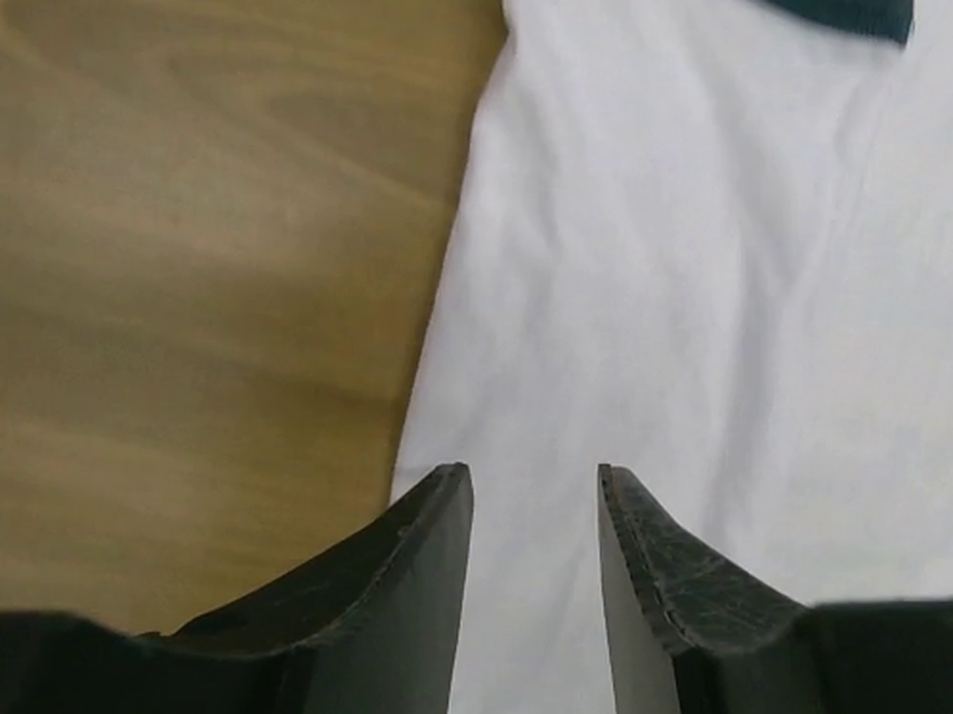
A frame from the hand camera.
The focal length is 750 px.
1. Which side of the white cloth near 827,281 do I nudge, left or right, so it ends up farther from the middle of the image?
left
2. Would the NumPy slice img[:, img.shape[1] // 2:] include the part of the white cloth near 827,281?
yes
